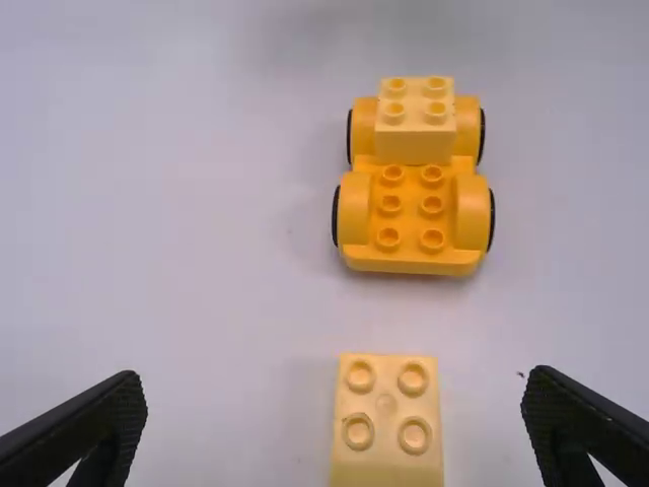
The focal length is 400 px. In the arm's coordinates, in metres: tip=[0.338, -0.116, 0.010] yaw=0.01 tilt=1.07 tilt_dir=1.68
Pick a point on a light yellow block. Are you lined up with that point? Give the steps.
Light yellow block: pixel (386, 416)
Where the gripper would land, going straight down: (351, 415)
Offset right in the picture ≈ 0.011 m
Offset up in the picture ≈ 0.000 m
Picture right, in the arm's axes = (cos(yaw), sin(yaw)) = (cos(0.01), sin(0.01)) = (1.000, 0.010)
Picture up, in the arm's axes = (-sin(yaw), cos(yaw)) = (-0.010, 1.000)
Move = offset right × picture right + offset up × picture up = 0.011 × (1.000, 0.010) + 0.000 × (-0.010, 1.000) = (0.011, 0.000) m
Target = tip + move = (0.338, -0.116) + (0.011, 0.000) = (0.349, -0.116) m
Distance to move = √(0.011² + 0.000²) = 0.011 m
Lined up (within 0.02 m)? 0.011 < 0.02, so yes
